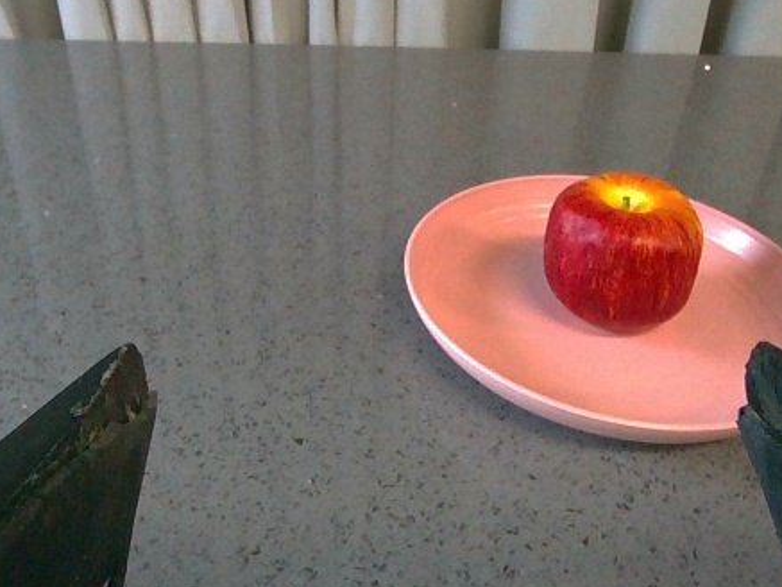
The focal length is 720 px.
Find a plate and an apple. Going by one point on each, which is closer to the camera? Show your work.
Plate: at (516, 317), depth ≈ 34.9 cm
Apple: at (621, 251), depth ≈ 30.1 cm
Compare the depths: 30.1 < 34.9
Answer: apple
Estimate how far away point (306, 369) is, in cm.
32.2
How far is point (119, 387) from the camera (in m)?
0.09
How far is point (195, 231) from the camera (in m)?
0.42
